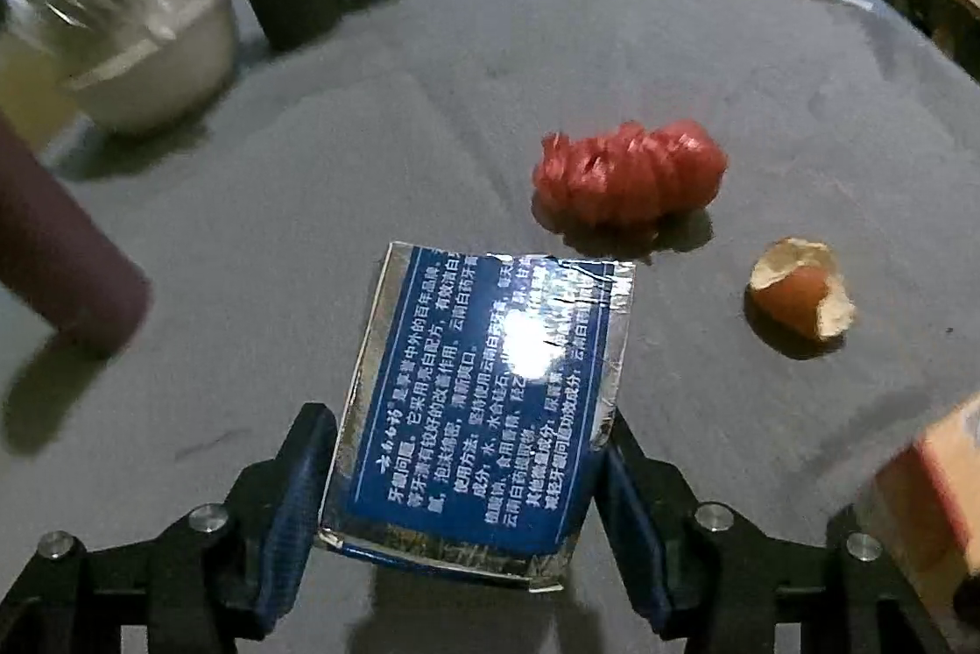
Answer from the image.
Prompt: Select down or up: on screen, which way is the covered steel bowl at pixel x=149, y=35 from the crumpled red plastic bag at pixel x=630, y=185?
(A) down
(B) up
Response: B

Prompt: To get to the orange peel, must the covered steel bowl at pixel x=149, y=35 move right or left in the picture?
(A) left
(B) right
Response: B

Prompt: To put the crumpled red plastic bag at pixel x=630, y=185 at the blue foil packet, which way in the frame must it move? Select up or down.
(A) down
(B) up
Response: A

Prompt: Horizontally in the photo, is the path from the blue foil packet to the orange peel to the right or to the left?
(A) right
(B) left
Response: A

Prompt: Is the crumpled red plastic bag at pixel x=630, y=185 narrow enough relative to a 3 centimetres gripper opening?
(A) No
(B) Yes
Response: A

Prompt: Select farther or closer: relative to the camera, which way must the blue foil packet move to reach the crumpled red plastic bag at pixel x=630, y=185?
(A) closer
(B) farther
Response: B

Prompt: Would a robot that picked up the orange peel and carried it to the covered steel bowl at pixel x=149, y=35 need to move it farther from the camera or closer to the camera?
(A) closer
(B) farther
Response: B

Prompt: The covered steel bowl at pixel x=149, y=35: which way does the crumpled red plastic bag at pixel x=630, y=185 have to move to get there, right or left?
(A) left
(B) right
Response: A

